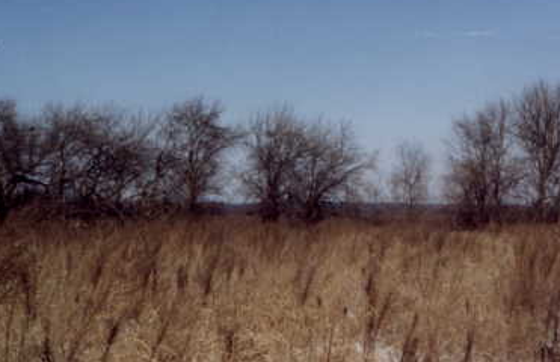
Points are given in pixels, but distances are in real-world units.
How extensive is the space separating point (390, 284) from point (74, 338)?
3154 mm

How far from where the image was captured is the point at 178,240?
22.2ft

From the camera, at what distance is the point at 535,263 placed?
17.0ft

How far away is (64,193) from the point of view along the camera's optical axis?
5.72 meters

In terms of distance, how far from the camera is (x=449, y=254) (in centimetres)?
751

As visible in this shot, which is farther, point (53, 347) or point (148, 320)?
point (148, 320)

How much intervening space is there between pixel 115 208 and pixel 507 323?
427 cm

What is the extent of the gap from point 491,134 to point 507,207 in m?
10.6

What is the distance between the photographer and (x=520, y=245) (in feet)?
20.3

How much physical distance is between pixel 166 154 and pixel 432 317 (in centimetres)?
792

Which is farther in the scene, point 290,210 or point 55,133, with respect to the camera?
point 290,210

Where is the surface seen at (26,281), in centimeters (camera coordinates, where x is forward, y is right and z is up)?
(337, -160, -64)

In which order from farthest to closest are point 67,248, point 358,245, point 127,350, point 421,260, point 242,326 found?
point 358,245, point 421,260, point 67,248, point 242,326, point 127,350

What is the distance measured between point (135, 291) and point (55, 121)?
11.8 metres

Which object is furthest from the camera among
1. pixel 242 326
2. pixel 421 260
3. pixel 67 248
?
pixel 421 260

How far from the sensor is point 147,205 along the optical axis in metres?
6.79

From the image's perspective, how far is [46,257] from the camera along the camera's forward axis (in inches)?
185

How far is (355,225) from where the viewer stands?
12.3 metres

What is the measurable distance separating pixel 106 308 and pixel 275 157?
24582 mm

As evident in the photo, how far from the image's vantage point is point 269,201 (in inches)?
1107

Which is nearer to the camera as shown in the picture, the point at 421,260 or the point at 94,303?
the point at 94,303

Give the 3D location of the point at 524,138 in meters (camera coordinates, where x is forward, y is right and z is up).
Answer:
(30.56, 15.01, 2.63)

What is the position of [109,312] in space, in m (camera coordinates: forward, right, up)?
(4.01, -1.30, -1.01)
